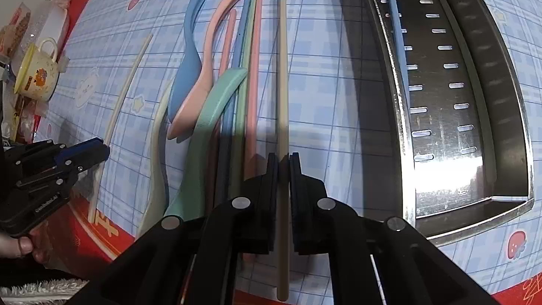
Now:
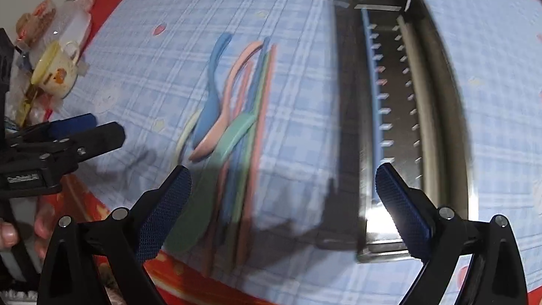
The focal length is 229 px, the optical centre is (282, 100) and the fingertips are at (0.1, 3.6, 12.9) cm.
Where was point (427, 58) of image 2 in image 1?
out of view
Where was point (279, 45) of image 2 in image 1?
out of view
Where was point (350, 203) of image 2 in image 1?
[386, 169]
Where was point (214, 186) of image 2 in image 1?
[202, 164]
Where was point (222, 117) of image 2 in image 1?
[203, 78]
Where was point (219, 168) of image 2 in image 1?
[206, 142]
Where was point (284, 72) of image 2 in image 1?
[275, 16]
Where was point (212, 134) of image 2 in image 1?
[191, 100]
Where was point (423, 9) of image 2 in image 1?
out of view
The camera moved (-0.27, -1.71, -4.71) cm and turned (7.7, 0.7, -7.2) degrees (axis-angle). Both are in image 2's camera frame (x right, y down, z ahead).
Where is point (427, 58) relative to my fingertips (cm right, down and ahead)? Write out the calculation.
In image 1: out of view, so can't triangulate
Depth by eye ≈ 21.1 cm
Right of the camera ≈ 16.0 cm
Down from the camera ≈ -4.5 cm
Offset = (right, down, depth) - fingertips = (16.0, -4.5, 21.1) - (0.1, 3.6, 12.9) = (15.9, -8.1, 8.2) cm
Between the fingers? no
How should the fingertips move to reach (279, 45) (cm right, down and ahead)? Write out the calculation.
In image 1: out of view, so can't triangulate
Depth by eye ≈ 26.0 cm
Right of the camera ≈ -0.3 cm
Down from the camera ≈ -6.4 cm
Offset = (right, down, depth) - fingertips = (-0.3, -6.4, 26.0) - (0.1, 3.6, 12.9) = (-0.4, -10.0, 13.1) cm
Between the fingers? no
